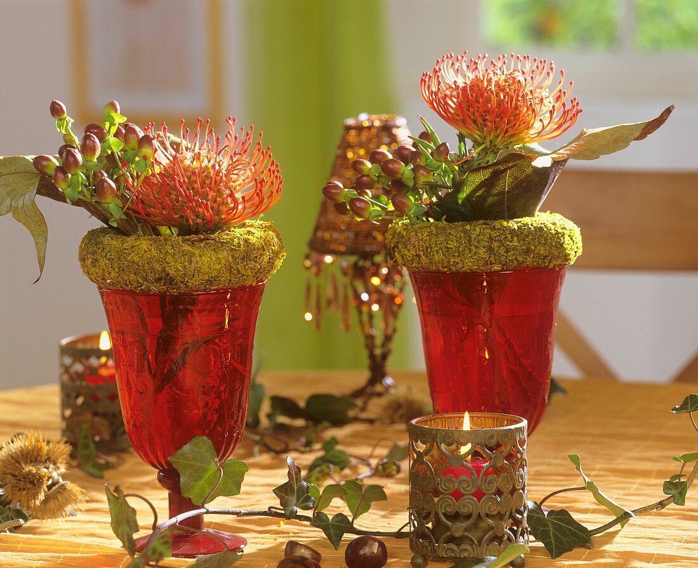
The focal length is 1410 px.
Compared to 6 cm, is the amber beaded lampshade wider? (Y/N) Y.
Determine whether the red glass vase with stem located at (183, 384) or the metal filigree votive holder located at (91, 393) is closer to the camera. Checking the red glass vase with stem located at (183, 384) against the metal filigree votive holder located at (91, 393), the one with less depth is the red glass vase with stem.
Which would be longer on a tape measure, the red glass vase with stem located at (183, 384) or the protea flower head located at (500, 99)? Looking at the red glass vase with stem located at (183, 384) and the protea flower head located at (500, 99), the one that is larger in reality is the red glass vase with stem.
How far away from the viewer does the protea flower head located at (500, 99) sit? The depth of the protea flower head located at (500, 99) is 92.4 cm.
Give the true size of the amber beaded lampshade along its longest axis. At its longest, the amber beaded lampshade measures roughly 27.6 cm.
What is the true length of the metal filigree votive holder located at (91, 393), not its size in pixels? At full length, the metal filigree votive holder located at (91, 393) measures close to 9.8 cm.
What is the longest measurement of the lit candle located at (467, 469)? The actual length of the lit candle located at (467, 469) is close to 5.3 cm.
